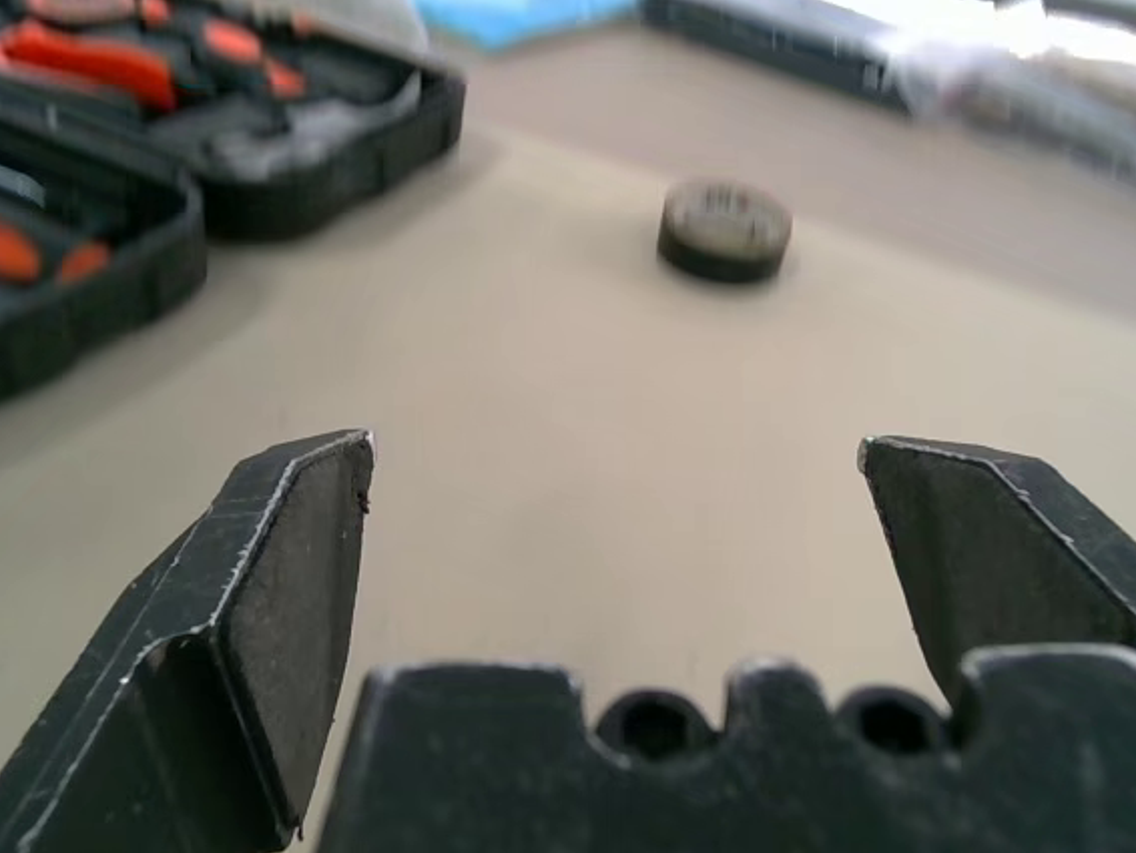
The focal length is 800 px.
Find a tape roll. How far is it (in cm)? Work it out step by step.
Position in the image: (725, 231)
Edges: (663, 219), (787, 244)
Size in pixels = sqrt((787 - 663)**2 + (244 - 219)**2) = 126 px
True size ~ 4.6 cm
Distance = focal length * true size / size in pixels = 800 * 4.6 / 126 = 29.2 cm
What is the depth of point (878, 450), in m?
0.102
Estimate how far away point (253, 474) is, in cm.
7.7
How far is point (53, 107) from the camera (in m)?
0.270
